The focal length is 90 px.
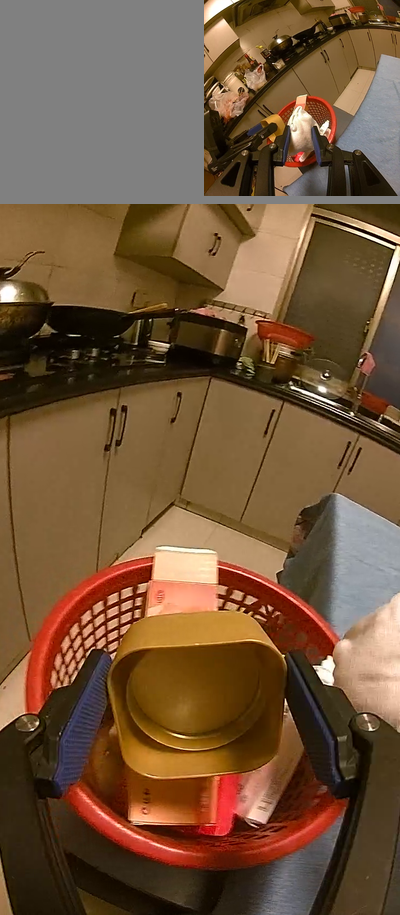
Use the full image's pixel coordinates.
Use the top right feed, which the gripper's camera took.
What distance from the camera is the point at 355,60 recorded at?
1.302 metres

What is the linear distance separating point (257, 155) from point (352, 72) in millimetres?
1579

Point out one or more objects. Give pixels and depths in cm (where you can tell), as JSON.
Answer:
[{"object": "blue cloth", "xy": [385, 113]}, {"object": "white knitted glove", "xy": [302, 131], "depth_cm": 10.4}, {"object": "gold cup", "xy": [274, 120], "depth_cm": 17.9}]

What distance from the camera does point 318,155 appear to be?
0.070m

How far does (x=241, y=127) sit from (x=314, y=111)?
62.2 centimetres

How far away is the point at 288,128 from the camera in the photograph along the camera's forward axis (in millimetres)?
106

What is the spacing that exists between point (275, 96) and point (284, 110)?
422 millimetres

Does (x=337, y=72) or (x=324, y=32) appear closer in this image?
(x=337, y=72)

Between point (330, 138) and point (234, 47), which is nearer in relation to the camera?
point (330, 138)

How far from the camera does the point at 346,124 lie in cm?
32.5

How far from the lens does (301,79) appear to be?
795 mm

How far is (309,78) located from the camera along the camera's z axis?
0.844 metres

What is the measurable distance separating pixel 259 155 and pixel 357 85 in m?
1.467

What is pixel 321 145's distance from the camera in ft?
0.248

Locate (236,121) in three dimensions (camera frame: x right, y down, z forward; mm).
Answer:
(-488, 166, 551)

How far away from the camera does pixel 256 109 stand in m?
0.635

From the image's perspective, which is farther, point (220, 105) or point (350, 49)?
point (350, 49)

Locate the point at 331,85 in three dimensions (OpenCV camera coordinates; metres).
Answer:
(0.348, -0.148, 1.062)
